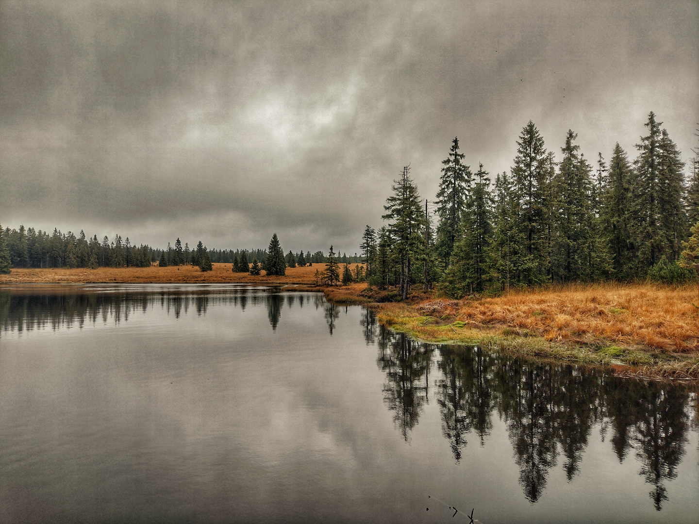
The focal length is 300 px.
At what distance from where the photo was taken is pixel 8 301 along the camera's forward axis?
44594 millimetres

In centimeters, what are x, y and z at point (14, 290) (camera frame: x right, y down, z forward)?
(-7501, 635, 6781)

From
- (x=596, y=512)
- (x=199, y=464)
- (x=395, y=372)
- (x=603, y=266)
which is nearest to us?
(x=596, y=512)

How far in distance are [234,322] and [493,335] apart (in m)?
22.1

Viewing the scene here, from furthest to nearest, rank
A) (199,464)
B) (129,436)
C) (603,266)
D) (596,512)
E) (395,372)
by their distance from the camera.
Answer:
1. (603,266)
2. (395,372)
3. (129,436)
4. (199,464)
5. (596,512)

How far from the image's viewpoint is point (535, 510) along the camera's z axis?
17.9 feet

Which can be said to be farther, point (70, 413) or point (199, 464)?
point (70, 413)

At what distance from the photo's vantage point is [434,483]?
622cm

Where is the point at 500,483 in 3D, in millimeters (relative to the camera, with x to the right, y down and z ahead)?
(3087, 4535, 6188)

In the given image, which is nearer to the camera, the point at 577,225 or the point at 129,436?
the point at 129,436

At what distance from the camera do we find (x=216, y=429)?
8578mm

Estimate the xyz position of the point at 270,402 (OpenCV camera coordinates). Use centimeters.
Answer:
(-270, 483, 1038)

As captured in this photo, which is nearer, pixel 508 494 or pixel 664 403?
pixel 508 494

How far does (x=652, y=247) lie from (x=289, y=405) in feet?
140

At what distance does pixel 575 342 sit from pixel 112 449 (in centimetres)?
1883

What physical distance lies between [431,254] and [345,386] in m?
35.5

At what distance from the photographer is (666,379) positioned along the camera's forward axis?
10867mm

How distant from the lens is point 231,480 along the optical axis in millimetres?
6332

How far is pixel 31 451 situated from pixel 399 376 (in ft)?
37.6

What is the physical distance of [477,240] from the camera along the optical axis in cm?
3347

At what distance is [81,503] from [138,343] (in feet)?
52.1

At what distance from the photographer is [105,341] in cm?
1977

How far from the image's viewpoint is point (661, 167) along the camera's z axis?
110ft
